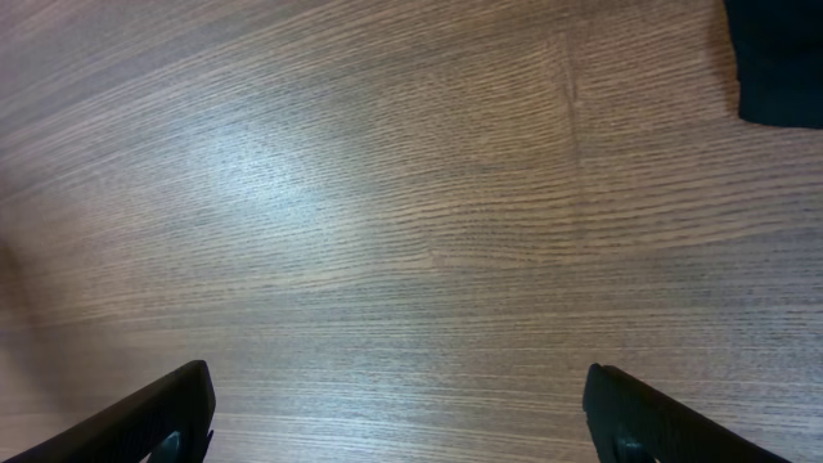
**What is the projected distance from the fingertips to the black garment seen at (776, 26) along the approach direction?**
Approximately 10.1 centimetres.

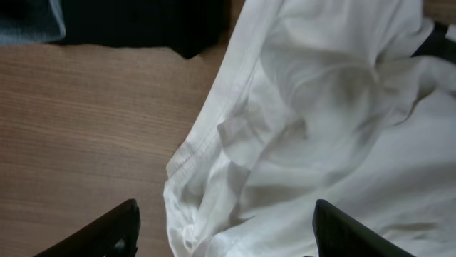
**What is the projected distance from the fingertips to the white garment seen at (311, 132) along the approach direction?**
Approximately 4.6 centimetres.

